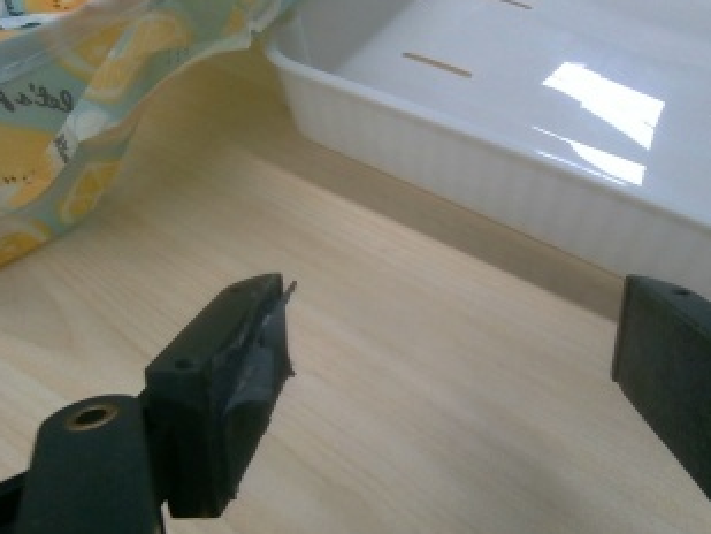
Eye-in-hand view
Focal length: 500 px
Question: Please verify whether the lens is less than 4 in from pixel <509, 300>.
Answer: no

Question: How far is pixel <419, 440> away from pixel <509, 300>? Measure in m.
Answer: about 0.053 m

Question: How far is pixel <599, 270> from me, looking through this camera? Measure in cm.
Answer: about 15.9 cm

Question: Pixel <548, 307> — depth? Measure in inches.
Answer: about 6.1 in

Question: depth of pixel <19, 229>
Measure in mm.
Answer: about 187 mm

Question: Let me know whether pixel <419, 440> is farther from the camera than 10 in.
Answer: no

